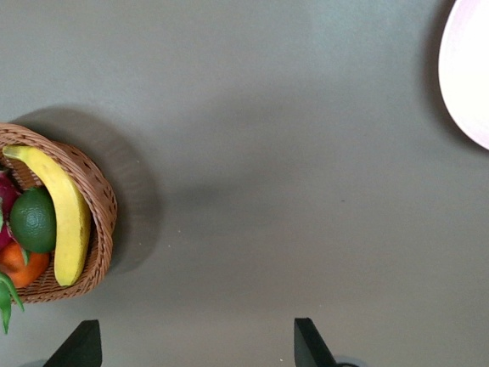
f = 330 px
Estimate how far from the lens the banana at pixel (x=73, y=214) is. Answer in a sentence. In camera coordinates, the banana at pixel (x=73, y=214) has a depth of 40.1 centimeters.
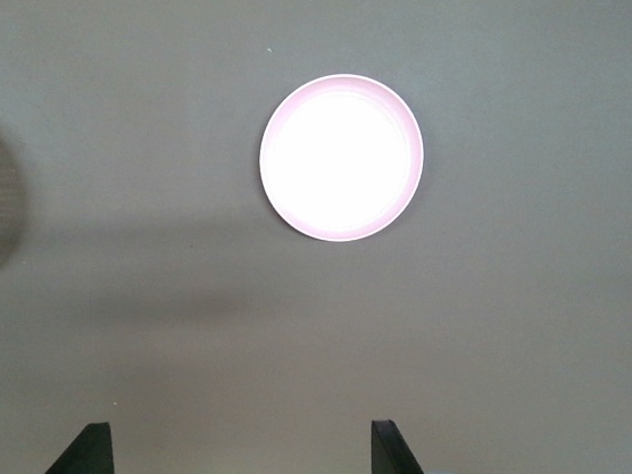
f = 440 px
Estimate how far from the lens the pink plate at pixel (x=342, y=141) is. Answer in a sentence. In camera coordinates, the pink plate at pixel (x=342, y=141) has a depth of 54.2 centimeters.
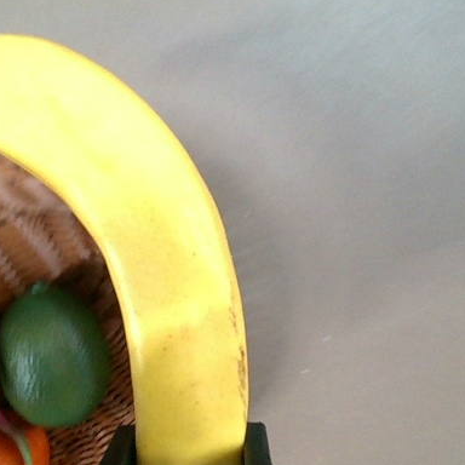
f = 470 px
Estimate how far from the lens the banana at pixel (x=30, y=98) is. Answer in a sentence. In camera coordinates, the banana at pixel (x=30, y=98) has a depth of 12.3 centimeters.
